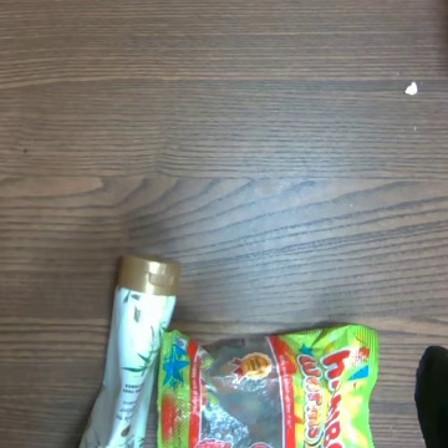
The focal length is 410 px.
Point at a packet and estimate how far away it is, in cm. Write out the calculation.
Position in the image: (260, 391)
Edges: (158, 386), (372, 386)
Apparent size = 372 − 158 = 214 px
Real size ≈ 17.1 cm
Distance = focal length × real size / apparent size = 410 × 17.1 / 214 = 32.8 cm
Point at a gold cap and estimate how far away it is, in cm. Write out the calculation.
Position in the image: (149, 274)
Edges: (120, 271), (178, 278)
Apparent size = √((178 − 120)² + (278 − 271)²) = 58 px
Real size ≈ 4.5 cm
Distance = focal length × real size / apparent size = 410 × 4.5 / 58 = 31.8 cm
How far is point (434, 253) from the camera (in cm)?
35.5
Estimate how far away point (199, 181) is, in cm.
35.6
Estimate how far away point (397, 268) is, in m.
0.353
